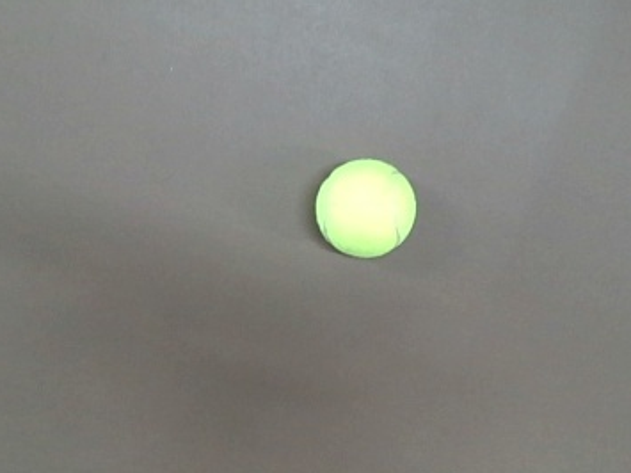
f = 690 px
[request] gripper aperture needed for the yellow-green tennis ball at [363, 205]?
a) 1.7 cm b) 2.7 cm c) 6.4 cm d) 4.1 cm
[reply] c)
[request] Estimate how far from the lens the yellow-green tennis ball at [363, 205] is.
a) 44.3 cm b) 84.0 cm c) 12.3 cm d) 23.3 cm
[reply] a)
